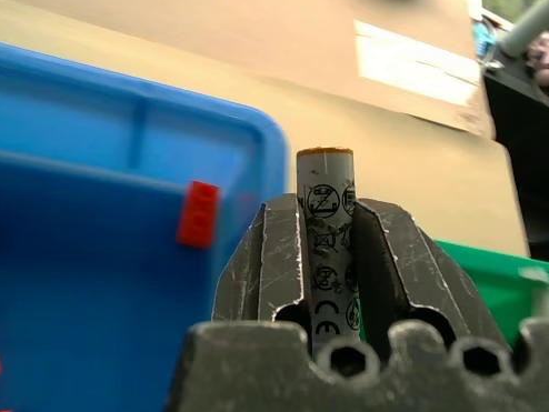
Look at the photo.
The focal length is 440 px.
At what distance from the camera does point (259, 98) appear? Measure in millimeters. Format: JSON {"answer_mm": 275}
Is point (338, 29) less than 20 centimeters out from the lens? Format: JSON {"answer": false}
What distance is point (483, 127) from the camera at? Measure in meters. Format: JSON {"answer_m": 0.350}
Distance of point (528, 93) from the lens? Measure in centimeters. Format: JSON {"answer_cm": 85.6}
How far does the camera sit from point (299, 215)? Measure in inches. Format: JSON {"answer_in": 3.6}
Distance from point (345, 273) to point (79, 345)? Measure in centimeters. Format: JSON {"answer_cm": 13.3}
